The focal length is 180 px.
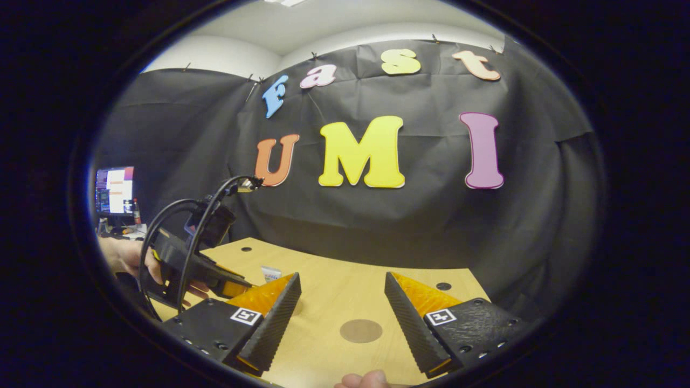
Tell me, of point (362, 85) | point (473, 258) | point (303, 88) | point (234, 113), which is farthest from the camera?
point (234, 113)

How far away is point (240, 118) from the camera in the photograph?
3.367 ft

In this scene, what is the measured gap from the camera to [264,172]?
0.890 m

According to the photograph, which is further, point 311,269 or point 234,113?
point 234,113

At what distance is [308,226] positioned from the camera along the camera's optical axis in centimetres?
74.4

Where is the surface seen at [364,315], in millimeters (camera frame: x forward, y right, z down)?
(344, 42, 334)

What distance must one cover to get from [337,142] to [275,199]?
1.469ft

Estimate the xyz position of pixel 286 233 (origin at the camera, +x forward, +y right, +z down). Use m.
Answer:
(0.807, -0.303, 0.190)

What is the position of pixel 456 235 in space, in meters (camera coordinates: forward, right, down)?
(0.518, 0.391, 0.148)

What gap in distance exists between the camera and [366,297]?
1.401 ft

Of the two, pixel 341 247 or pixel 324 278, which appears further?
pixel 341 247

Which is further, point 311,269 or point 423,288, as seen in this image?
point 311,269

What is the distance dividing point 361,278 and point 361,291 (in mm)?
87

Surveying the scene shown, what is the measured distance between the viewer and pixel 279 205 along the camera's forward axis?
2.684 feet

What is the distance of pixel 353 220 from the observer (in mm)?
663

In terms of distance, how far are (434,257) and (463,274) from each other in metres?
0.158

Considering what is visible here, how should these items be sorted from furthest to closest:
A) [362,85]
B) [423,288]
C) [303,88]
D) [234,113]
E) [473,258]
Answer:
[234,113] → [303,88] → [362,85] → [473,258] → [423,288]

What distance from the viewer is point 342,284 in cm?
50.4

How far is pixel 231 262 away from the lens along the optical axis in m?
0.570

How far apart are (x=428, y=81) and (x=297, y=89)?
742 mm

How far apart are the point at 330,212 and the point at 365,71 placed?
80.7 centimetres

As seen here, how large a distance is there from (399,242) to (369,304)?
29.1cm

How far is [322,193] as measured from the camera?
721mm
